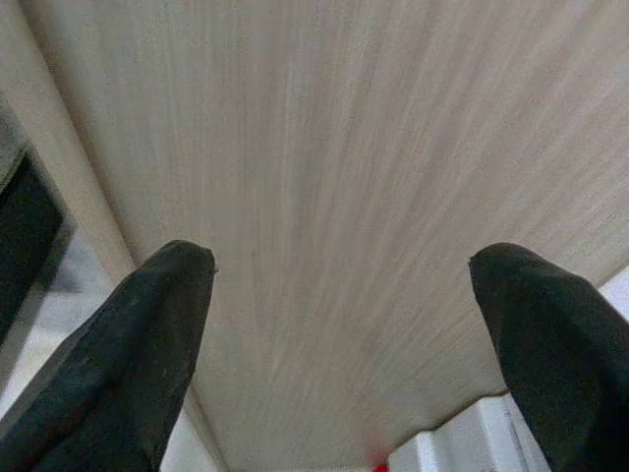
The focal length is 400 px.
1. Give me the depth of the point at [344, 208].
16.5 cm.
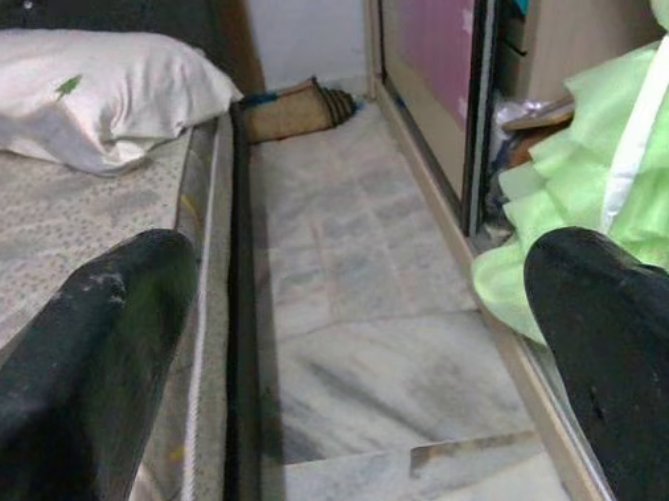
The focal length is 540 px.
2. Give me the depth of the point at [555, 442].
83.6 cm.
